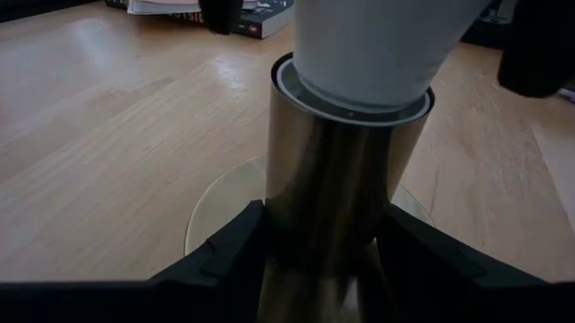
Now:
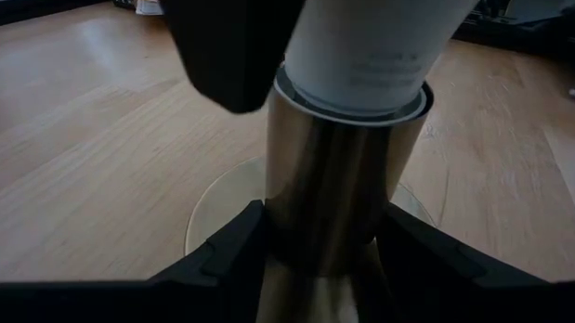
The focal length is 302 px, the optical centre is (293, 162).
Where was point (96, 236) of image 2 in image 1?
[85, 234]
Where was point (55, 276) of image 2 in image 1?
[44, 274]
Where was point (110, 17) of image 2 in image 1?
[102, 16]
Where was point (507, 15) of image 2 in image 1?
[499, 15]
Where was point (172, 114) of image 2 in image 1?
[164, 113]
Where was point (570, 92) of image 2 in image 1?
[559, 91]
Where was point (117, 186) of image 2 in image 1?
[108, 185]
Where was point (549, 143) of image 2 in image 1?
[537, 140]
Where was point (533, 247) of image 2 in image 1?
[520, 242]
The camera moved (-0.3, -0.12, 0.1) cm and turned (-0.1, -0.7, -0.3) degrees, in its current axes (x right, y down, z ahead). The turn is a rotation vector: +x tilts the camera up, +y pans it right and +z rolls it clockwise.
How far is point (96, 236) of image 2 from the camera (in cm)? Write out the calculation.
In image 1: (85, 234)
Lens distortion: small
Corrected for the turn = (85, 234) rotated by (0.1, 0.7, 0.3) degrees = (90, 232)
Disparity in x = 90 - 96 = -6 px, too small to triangulate
Estimated depth ≈ 12.5 cm
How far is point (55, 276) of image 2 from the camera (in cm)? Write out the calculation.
In image 1: (44, 274)
Lens distortion: small
Corrected for the turn = (44, 274) rotated by (0.1, 0.7, 0.3) degrees = (50, 271)
Disparity in x = 50 - 55 = -5 px, too small to triangulate
Estimated depth ≈ 11.1 cm
